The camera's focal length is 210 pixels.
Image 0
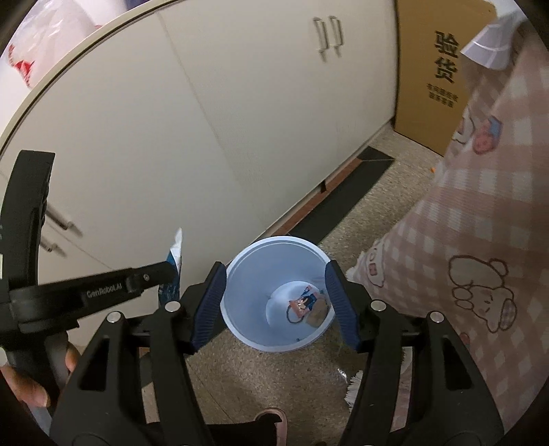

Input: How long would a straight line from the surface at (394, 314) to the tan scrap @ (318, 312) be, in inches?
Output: 22.0
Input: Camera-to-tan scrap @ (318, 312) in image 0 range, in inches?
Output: 22.0
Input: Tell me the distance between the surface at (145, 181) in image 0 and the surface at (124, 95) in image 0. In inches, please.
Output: 6.7
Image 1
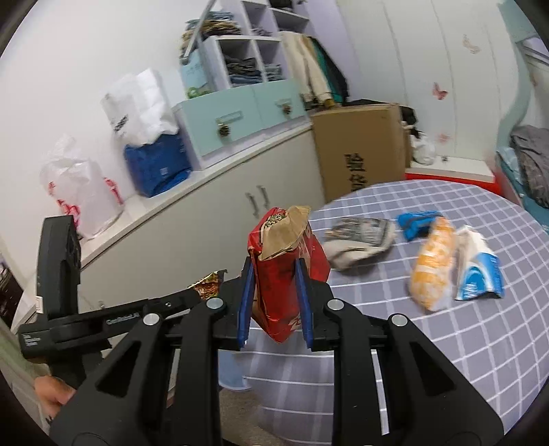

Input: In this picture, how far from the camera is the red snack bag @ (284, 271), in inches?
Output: 4.5
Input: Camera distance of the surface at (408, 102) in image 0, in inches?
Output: 30.2
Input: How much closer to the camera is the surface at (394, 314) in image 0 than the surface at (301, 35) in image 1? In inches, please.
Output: 37.9
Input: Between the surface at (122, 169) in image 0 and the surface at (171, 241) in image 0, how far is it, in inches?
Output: 8.6
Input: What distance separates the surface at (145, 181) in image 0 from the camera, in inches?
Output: 13.6
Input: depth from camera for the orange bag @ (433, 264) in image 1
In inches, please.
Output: 7.5
